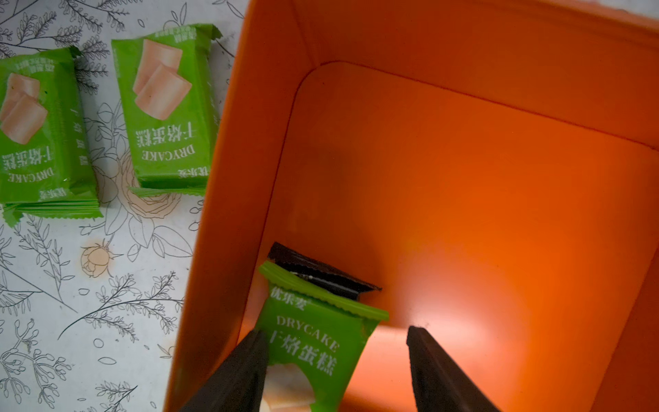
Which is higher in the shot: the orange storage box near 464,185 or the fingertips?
the orange storage box near 464,185
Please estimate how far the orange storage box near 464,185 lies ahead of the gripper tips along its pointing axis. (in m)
0.043
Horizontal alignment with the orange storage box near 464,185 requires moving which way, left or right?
right
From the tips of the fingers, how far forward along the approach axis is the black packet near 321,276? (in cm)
1.8
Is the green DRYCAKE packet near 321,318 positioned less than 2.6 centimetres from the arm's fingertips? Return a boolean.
true
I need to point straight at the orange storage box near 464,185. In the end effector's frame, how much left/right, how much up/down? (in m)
0.065 right and 0.045 up
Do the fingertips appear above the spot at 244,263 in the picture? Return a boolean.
false
